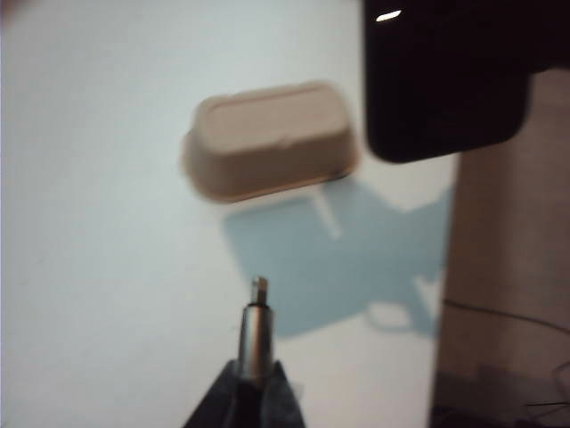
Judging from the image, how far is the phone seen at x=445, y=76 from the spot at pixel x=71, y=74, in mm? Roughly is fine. Just about 465 mm.
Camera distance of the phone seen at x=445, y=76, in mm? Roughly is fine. Close to 169 mm.
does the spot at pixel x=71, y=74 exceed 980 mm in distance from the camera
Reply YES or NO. NO.
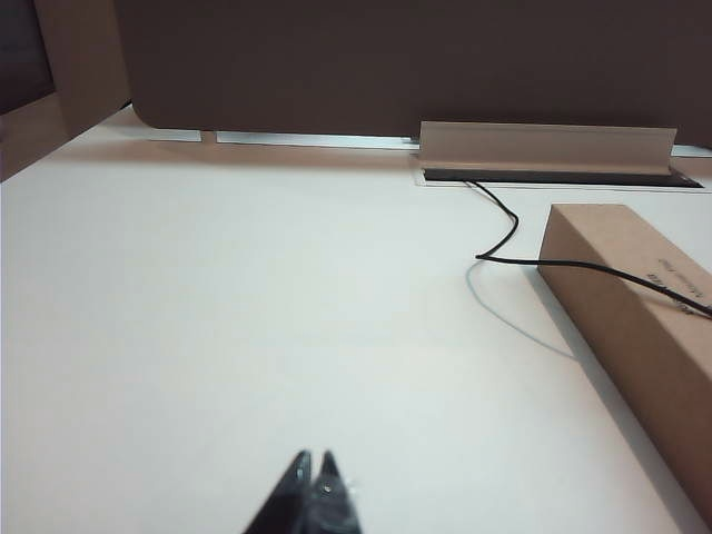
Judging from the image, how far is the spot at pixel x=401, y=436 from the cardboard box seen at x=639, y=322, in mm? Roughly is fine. Just about 161 mm.
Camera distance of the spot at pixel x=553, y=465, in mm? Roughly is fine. Close to 279 mm.
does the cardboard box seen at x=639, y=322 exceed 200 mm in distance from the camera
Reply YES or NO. YES.
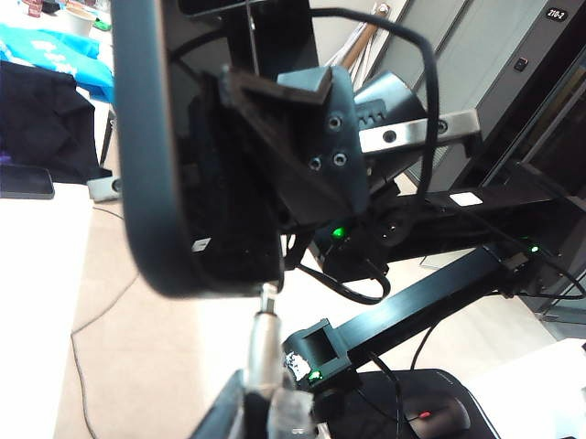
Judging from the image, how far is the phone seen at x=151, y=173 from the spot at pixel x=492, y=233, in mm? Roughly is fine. Just about 363 mm.
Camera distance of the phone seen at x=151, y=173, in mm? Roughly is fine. Close to 68 mm.
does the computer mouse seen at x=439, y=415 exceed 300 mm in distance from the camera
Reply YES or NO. YES.
